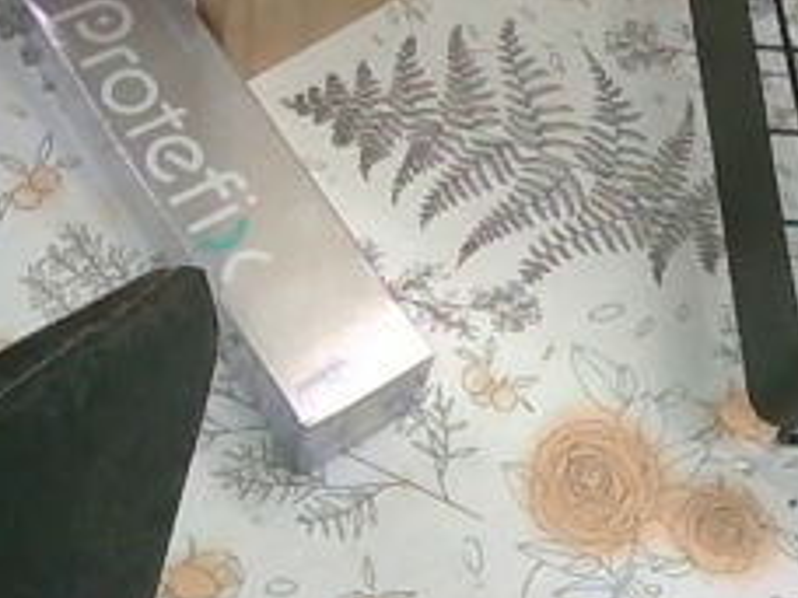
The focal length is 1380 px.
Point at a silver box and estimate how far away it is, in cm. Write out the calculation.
Position in the image: (162, 110)
Endpoints: (160, 238), (293, 153)
Span in the image = sqrt((293 - 160)**2 + (238 - 153)**2) = 158 px
True span ~ 4.5 cm
Distance from the camera = focal length * true span / span in the image = 1380 * 4.5 / 158 = 39.3 cm
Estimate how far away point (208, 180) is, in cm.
40.3
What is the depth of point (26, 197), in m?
0.43
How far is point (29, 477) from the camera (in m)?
0.10
